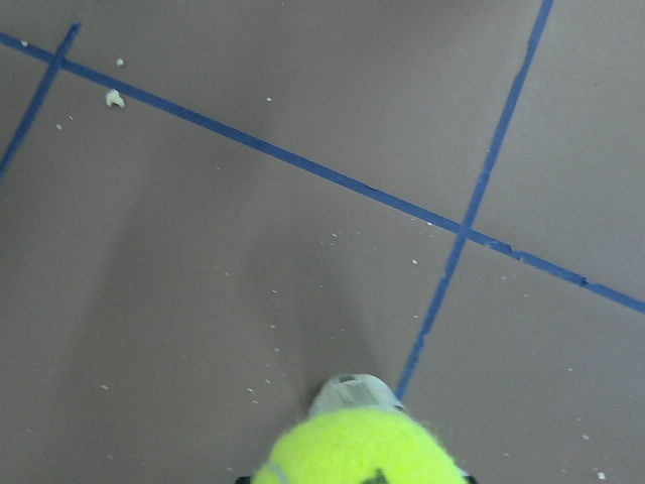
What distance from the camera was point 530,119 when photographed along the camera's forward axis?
450mm

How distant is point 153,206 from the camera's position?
41.7cm

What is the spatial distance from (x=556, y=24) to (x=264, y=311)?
396 millimetres

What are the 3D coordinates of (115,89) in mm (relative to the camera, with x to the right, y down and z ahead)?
(-186, -139, 420)

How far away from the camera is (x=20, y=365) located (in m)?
0.400

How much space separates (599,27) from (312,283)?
380 millimetres

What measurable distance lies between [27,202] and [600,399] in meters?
0.550

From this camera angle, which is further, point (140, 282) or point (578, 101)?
point (578, 101)

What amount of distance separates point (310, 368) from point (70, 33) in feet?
1.215

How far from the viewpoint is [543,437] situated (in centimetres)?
43.2

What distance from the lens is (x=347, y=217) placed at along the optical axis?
430 mm

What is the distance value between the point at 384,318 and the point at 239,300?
0.433 feet

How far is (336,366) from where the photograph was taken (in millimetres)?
421

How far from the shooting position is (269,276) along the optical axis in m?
0.421

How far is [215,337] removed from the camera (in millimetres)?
414

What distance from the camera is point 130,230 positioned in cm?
41.4

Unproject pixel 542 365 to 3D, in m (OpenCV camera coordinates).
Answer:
(0.205, 0.112, 0.436)

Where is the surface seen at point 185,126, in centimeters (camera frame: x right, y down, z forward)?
(-12.4, -10.7, 42.3)

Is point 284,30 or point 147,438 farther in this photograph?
point 284,30

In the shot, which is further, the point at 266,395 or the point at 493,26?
the point at 493,26

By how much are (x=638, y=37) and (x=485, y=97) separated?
0.573 ft
